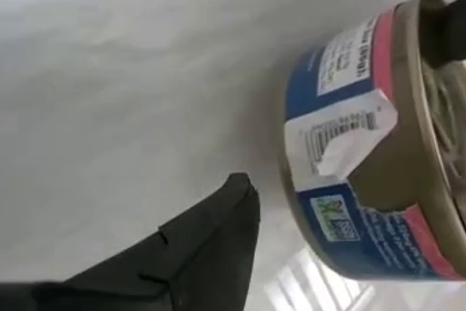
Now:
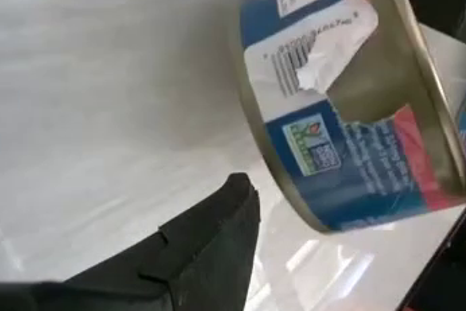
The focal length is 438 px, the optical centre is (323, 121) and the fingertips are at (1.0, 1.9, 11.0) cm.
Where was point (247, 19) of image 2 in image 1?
[292, 89]
